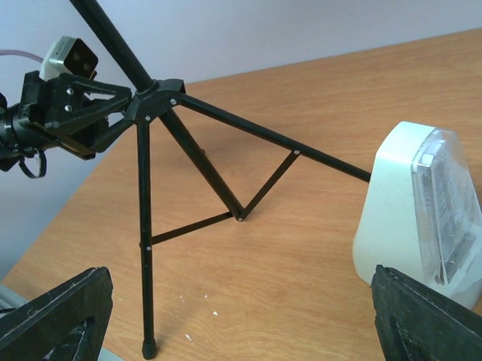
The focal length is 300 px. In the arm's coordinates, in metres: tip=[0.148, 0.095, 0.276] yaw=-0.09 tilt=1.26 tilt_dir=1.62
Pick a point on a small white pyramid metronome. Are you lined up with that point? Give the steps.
Small white pyramid metronome: at (420, 225)
Where the gripper would land if lowered straight down: below the picture
Gap right in the picture ≈ 0.085 m
Gap up in the picture ≈ 0.083 m
Picture right, in the arm's axes = (cos(yaw), sin(yaw)) = (cos(-0.09), sin(-0.09)) = (0.996, -0.090)
Picture up, in the arm's axes = (-sin(yaw), cos(yaw)) = (0.090, 0.996)
Move = gap right × picture right + gap up × picture up = 0.085 × (0.996, -0.090) + 0.083 × (0.090, 0.996) = (0.092, 0.075) m
Goal = tip + move = (0.148, 0.095) + (0.092, 0.075) = (0.240, 0.170) m
Length of the move = √(0.092² + 0.075²) = 0.119 m
Lined up (within 0.02 m)? 0.119 ≥ 0.02, so no
